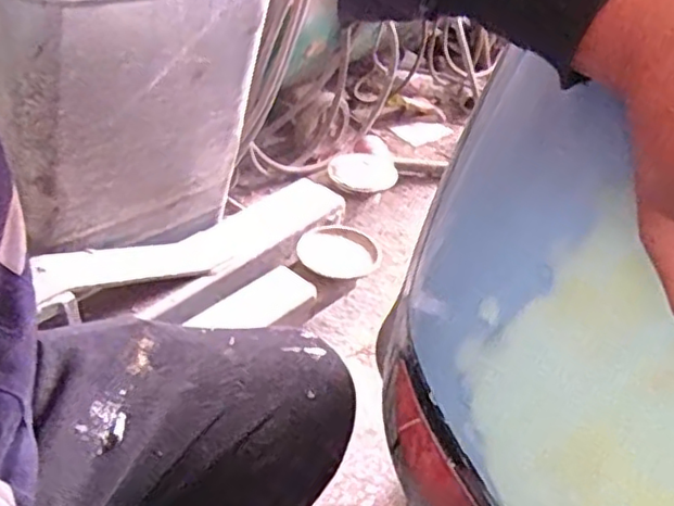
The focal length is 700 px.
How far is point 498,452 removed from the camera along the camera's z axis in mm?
412

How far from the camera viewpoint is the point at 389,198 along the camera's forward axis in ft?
4.606

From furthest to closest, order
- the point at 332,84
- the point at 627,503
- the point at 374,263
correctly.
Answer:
the point at 332,84 → the point at 374,263 → the point at 627,503

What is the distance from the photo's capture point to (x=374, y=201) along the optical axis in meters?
1.306

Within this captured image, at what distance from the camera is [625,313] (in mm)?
324

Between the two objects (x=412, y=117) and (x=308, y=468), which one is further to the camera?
(x=412, y=117)

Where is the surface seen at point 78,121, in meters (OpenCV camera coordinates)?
(-0.296, -0.151, 0.801)

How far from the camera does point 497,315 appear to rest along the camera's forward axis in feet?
1.331

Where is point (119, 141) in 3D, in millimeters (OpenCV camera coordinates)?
(-271, -139, 872)

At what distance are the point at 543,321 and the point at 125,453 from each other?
0.313m

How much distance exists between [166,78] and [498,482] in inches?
25.65

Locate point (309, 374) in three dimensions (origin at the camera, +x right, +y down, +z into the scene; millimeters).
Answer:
(-23, 104, 602)

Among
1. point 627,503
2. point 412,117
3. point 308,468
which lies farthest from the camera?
point 412,117

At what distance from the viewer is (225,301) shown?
39.82 inches

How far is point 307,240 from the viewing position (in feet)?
3.639

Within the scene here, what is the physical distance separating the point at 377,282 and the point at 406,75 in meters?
0.768

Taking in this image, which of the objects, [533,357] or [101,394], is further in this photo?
[101,394]

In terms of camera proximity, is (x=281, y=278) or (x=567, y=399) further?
(x=281, y=278)

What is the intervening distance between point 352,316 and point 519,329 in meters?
0.756

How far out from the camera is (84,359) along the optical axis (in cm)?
54.2

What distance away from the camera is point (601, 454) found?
0.350m

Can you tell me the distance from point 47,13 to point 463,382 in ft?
1.810
